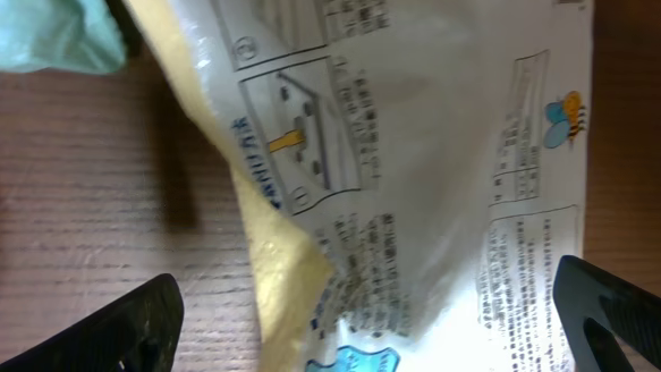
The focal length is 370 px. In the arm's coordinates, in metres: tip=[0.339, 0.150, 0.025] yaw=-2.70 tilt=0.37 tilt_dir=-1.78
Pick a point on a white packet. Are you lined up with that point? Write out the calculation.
White packet: at (395, 73)
Spot straight below the gripper: (356, 301)
Gap right in the image ~ 0.006 m
Gap up in the image ~ 0.057 m
Image right, in the arm's axes = (cos(yaw), sin(yaw)) = (cos(-2.70), sin(-2.70)) = (-0.904, -0.427)
Image up, in the arm's axes = (-sin(yaw), cos(yaw)) = (0.427, -0.904)
Move = gap right * image right + gap up * image up = 0.006 * (-0.904, -0.427) + 0.057 * (0.427, -0.904) = (0.019, -0.054) m
New position = tip + move = (0.339, 0.150) + (0.019, -0.054) = (0.358, 0.096) m
Length of the move = sqrt(0.019**2 + (-0.054)**2) = 0.057 m
Lined up (within 0.02 m)? 0.057 >= 0.02, so no
